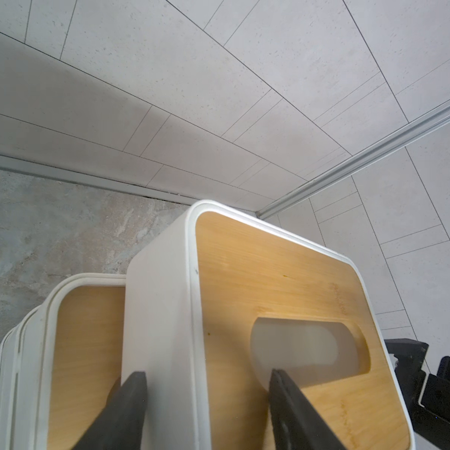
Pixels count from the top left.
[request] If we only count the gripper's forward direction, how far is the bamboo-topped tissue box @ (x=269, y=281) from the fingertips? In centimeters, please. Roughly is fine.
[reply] The bamboo-topped tissue box @ (x=269, y=281): 4 centimeters.
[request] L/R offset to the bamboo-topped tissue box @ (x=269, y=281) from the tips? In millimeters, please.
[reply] Around 28 millimeters right.
